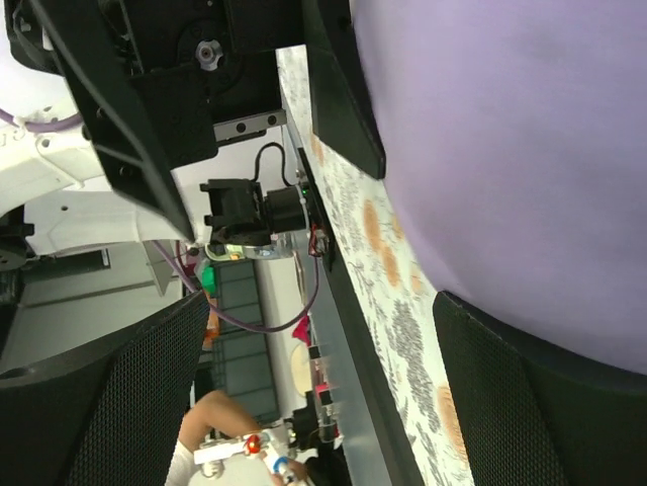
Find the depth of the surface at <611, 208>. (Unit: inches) 2.8 in
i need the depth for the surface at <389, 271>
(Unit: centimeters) 27.8 cm
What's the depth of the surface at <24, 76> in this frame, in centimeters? 63.8 cm
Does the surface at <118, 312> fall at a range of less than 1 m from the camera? no
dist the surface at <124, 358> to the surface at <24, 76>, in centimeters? 76.8 cm
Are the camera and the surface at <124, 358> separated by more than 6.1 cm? yes
